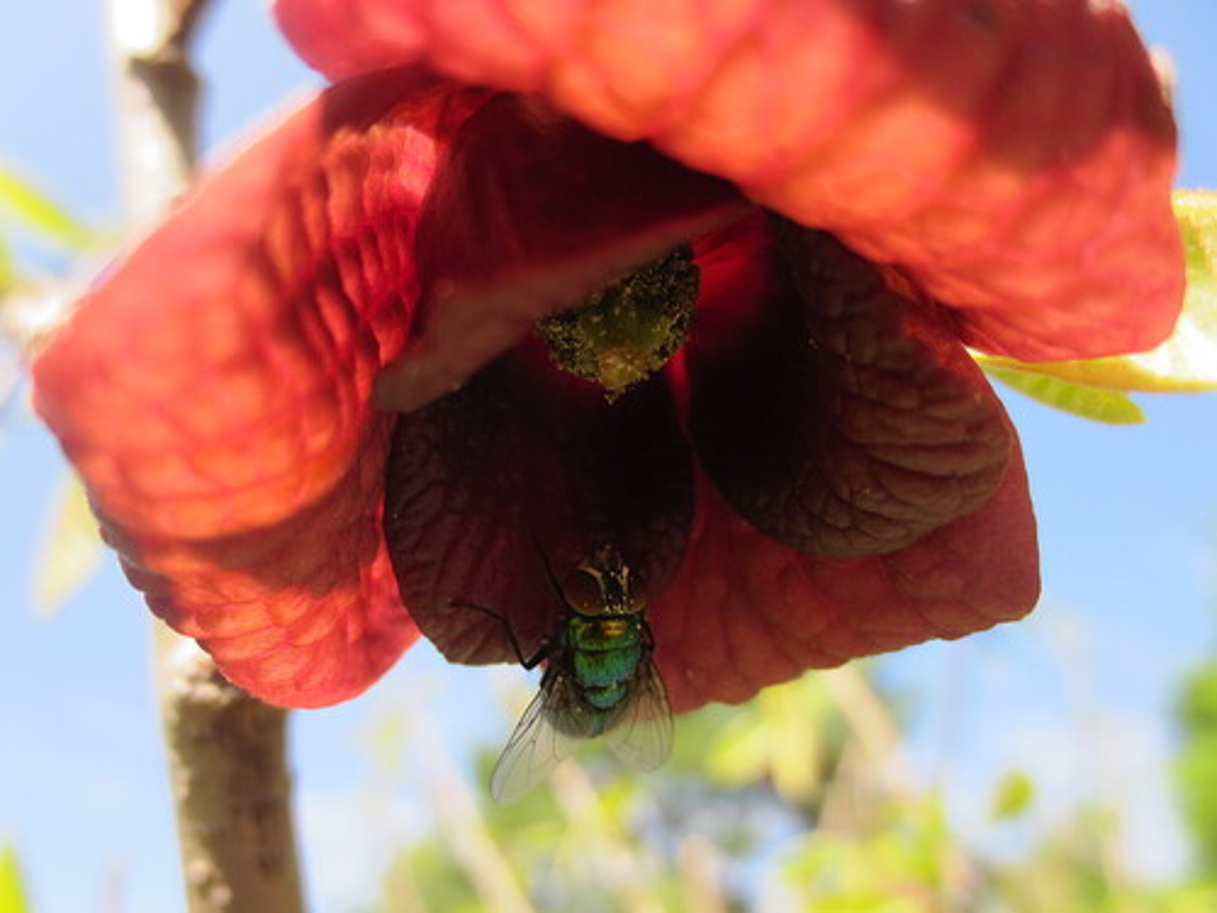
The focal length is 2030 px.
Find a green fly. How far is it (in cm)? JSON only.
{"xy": [590, 680], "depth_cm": 8.0}
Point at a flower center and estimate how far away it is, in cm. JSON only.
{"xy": [626, 325], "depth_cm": 7.2}
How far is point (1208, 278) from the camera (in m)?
0.070
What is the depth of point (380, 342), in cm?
6.7
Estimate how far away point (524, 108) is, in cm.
6.3
